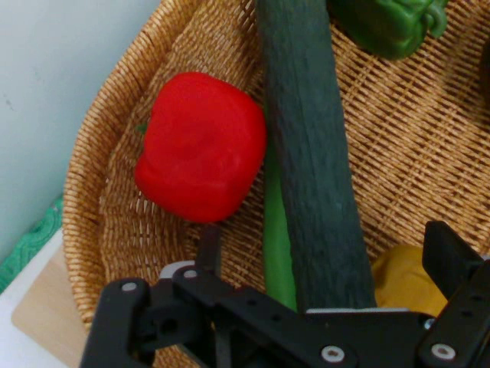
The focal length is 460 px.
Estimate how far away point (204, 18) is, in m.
0.267
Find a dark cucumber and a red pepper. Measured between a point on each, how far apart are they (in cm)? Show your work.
Dark cucumber: at (311, 153), depth ≈ 21.6 cm
Red pepper: at (200, 146), depth ≈ 22.9 cm
Gap across the image ≈ 5.3 cm
Depth gap = 22.9 − 21.6 = 1.3 cm
Total distance = √(gap across the image² + depth gap²) = √(5.3² + 1.3²) = 5.5 cm
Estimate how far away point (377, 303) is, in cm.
22.2
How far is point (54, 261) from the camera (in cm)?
28.7
